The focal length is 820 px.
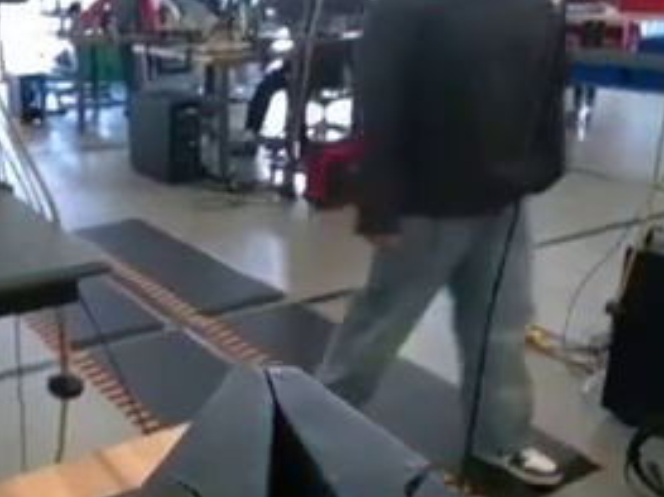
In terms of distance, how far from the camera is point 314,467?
7.9cm

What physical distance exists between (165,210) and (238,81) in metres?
1.158

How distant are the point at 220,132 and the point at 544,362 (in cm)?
286.0

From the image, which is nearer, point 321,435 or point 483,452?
point 321,435

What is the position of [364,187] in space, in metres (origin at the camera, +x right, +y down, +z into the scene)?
(0.065, -0.137, 1.893)

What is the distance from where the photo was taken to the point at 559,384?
2928 millimetres

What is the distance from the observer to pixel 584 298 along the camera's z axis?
11.797 ft

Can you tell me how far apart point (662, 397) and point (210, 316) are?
165.7cm

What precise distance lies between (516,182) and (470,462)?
2.983 feet

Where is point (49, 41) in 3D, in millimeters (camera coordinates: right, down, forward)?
(-1914, -1407, 5330)

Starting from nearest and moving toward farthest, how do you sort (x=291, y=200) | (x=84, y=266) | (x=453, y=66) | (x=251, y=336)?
(x=84, y=266) → (x=453, y=66) → (x=251, y=336) → (x=291, y=200)

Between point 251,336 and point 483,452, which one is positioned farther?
point 251,336

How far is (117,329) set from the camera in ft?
10.393

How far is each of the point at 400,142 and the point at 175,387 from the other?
52.85 inches

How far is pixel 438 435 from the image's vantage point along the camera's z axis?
2571mm

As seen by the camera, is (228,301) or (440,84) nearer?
(440,84)

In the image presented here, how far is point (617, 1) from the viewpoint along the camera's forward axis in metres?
5.239

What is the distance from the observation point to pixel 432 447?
2507 mm

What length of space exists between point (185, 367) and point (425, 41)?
1.593 meters

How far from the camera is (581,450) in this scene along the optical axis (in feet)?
8.324

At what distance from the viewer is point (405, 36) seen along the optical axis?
69.41 inches

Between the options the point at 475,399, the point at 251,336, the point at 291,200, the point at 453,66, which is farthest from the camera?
the point at 291,200

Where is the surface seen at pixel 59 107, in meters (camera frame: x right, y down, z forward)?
(-1.931, -1.005, 5.588)
